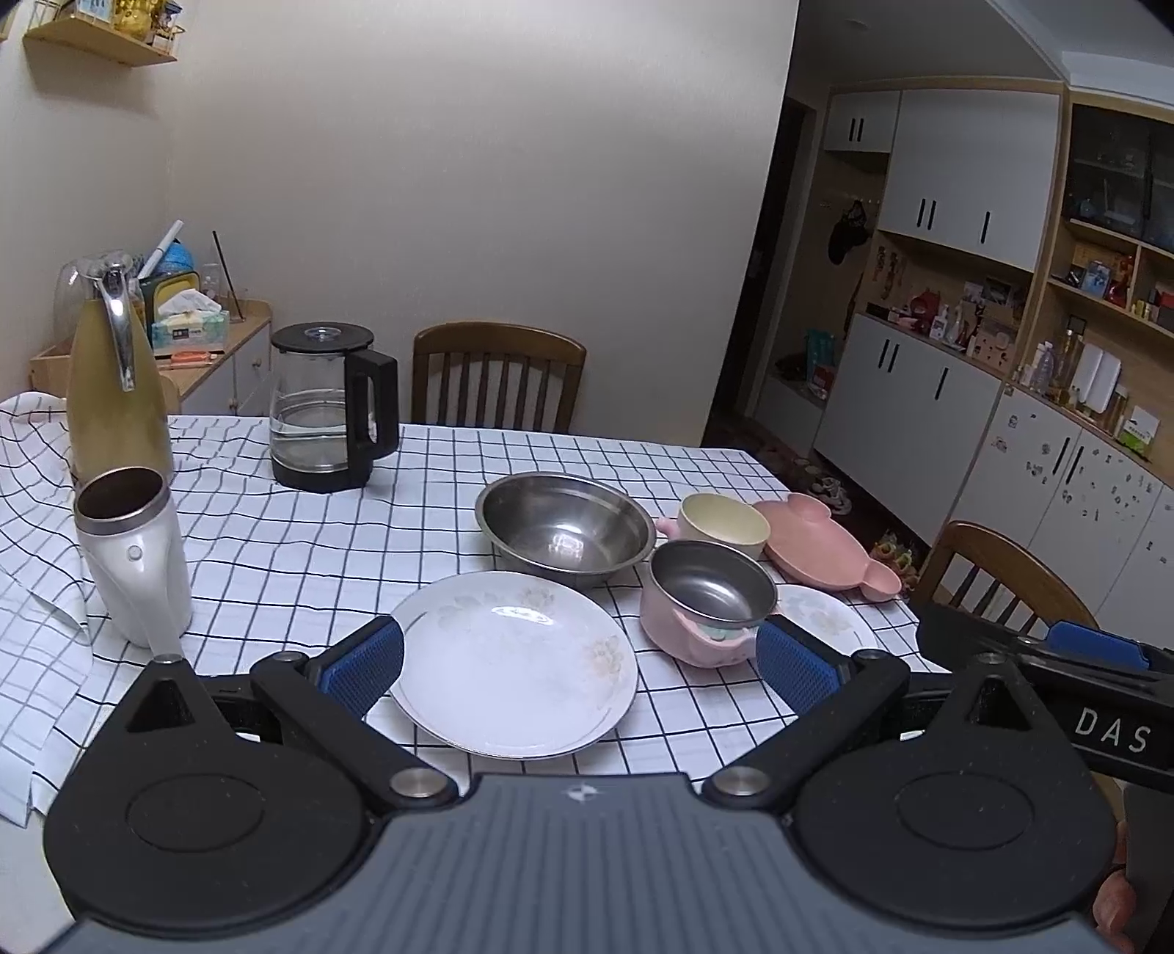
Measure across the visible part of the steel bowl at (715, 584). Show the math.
Real size ~ 12.2 cm
Edge pixels: (651, 572), (777, 597)
Apparent size = sqrt((777 - 651)**2 + (597 - 572)**2) = 128 px
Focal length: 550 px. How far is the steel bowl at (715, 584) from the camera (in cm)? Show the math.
Distance = focal length * real size / apparent size = 550 * 12.2 / 128 = 52.4 cm
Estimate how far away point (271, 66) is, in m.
0.869
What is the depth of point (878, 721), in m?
0.077
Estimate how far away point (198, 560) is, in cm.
45.2
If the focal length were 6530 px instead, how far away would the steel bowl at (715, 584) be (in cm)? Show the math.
Distance = focal length * real size / apparent size = 6530 * 12.2 / 128 = 622.4 cm
